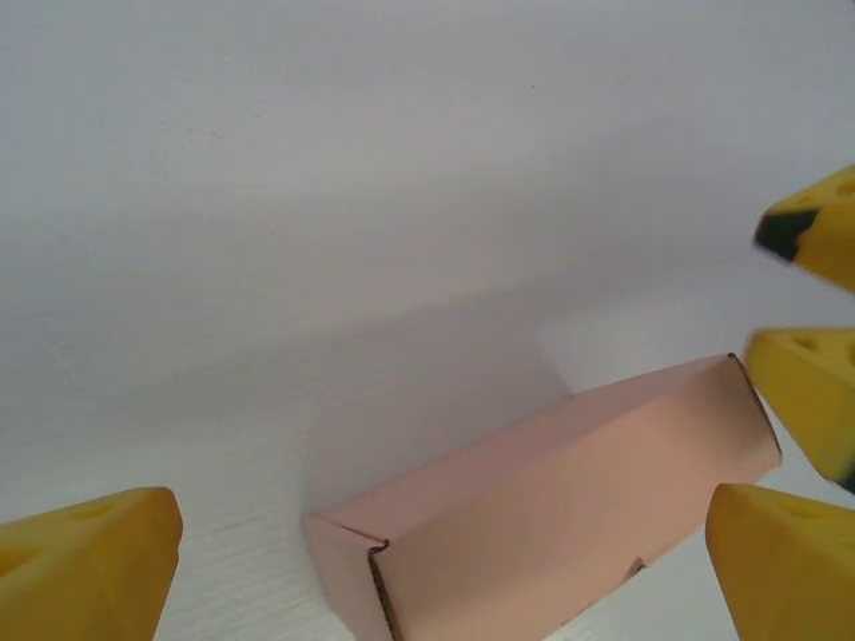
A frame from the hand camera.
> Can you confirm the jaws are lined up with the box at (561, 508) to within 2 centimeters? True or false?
false
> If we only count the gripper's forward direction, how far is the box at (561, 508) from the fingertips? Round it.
Approx. 4 centimeters.
